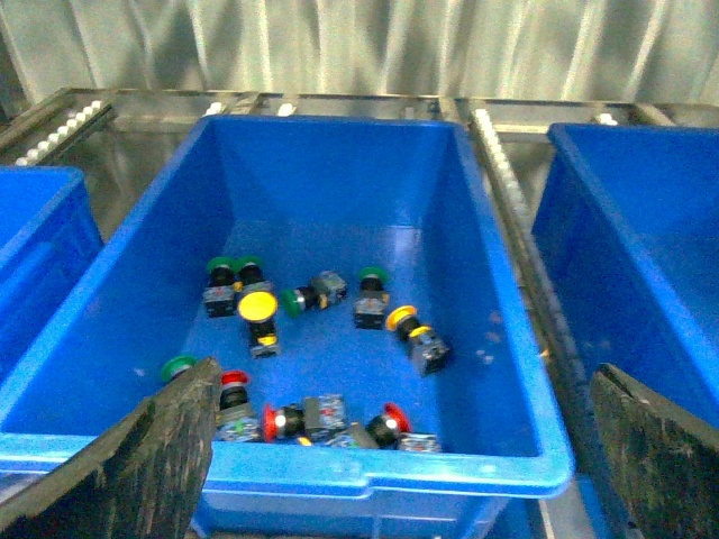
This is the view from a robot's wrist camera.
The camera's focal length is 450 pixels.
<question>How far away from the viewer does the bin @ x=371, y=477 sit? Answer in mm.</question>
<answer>I'd say 235 millimeters.</answer>
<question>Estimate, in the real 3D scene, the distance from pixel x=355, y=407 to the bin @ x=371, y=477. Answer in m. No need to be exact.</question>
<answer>Around 0.23 meters.</answer>
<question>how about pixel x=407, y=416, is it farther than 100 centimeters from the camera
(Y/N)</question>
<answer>N</answer>
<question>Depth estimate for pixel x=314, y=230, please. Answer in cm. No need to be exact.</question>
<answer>Close to 71 centimeters.</answer>
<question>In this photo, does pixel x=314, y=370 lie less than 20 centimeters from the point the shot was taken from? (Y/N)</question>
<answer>N</answer>
